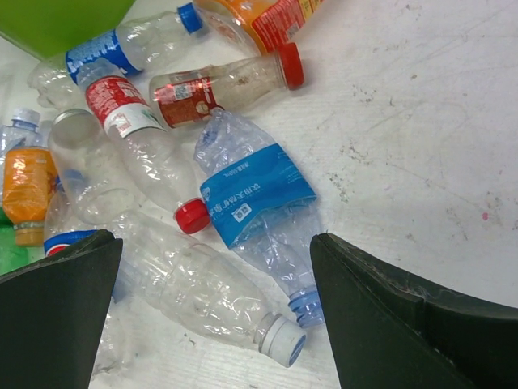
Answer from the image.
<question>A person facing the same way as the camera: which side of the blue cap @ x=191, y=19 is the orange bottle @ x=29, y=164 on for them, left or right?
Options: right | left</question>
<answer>left</answer>
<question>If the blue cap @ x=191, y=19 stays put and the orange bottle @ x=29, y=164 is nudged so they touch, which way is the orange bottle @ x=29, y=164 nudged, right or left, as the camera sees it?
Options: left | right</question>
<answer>right</answer>
